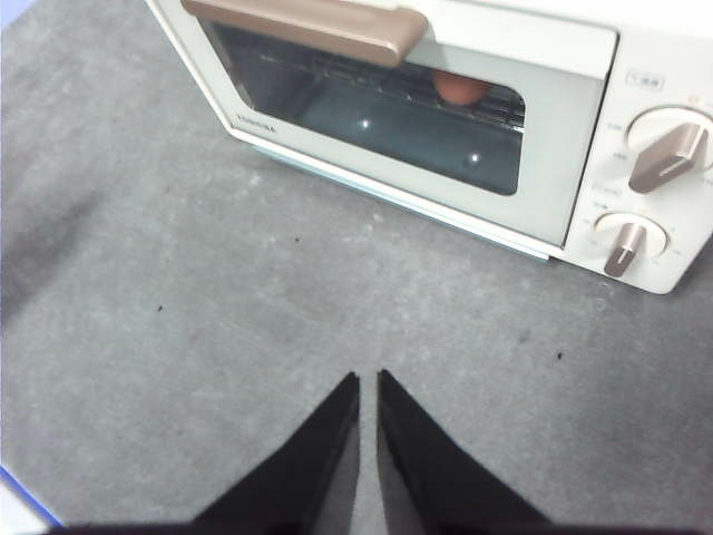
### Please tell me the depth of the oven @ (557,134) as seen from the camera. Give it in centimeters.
24.4cm.

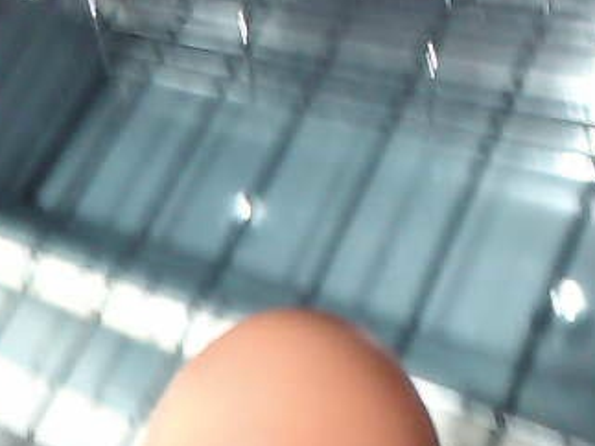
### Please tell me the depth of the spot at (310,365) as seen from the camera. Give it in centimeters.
10.0cm.

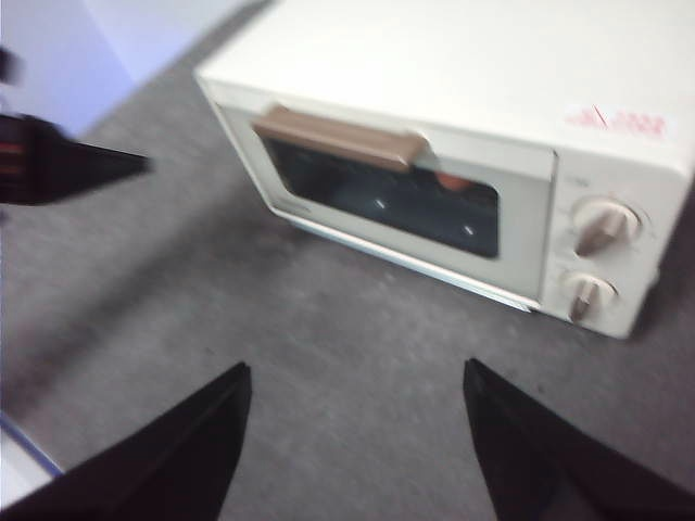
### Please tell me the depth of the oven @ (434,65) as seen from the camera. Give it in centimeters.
32.3cm.

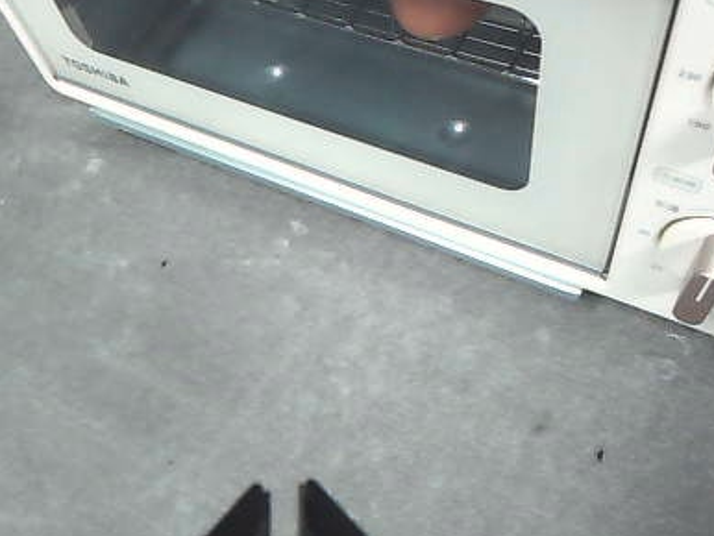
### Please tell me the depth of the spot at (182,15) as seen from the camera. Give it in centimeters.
45.6cm.

